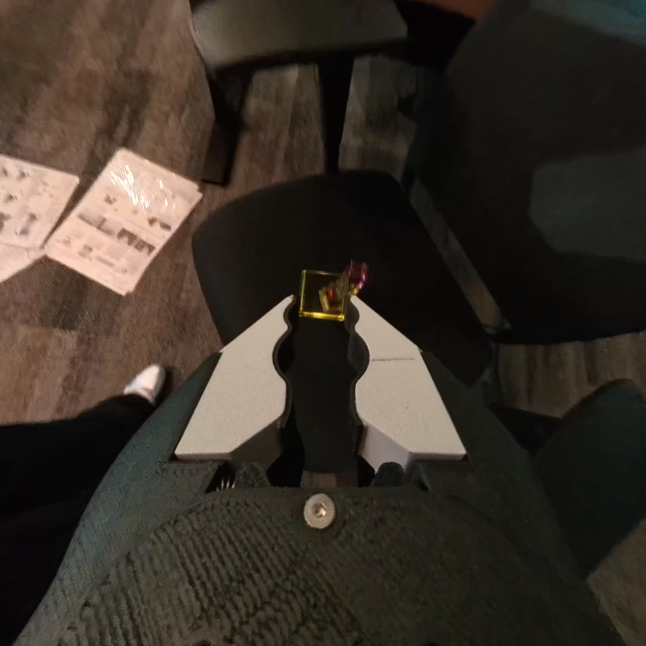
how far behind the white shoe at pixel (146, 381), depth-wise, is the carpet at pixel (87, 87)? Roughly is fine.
Around 194 millimeters
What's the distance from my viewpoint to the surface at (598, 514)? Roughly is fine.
Around 229 millimeters
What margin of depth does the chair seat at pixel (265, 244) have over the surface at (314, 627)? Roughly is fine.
Around 444 millimeters
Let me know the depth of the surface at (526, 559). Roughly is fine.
Around 47 millimeters
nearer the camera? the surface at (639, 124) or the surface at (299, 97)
The surface at (639, 124)
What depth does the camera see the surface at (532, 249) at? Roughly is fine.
Around 417 millimeters
